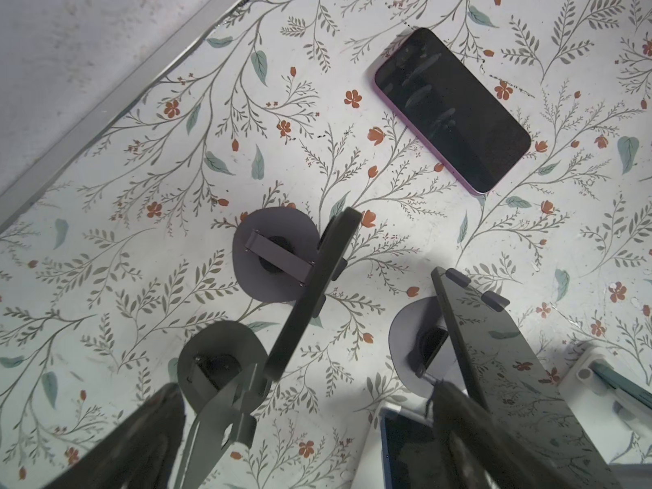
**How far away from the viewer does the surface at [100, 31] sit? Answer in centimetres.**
Its depth is about 23.4 centimetres.

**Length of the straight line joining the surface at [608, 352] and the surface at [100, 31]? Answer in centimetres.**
It's about 51.7 centimetres.

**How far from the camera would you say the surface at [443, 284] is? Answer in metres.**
I'd estimate 0.217 metres.

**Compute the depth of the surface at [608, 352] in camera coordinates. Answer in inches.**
Estimated at 9.8 inches.

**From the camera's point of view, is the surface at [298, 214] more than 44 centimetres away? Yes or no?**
no

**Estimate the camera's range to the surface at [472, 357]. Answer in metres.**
Approximately 0.147 metres.

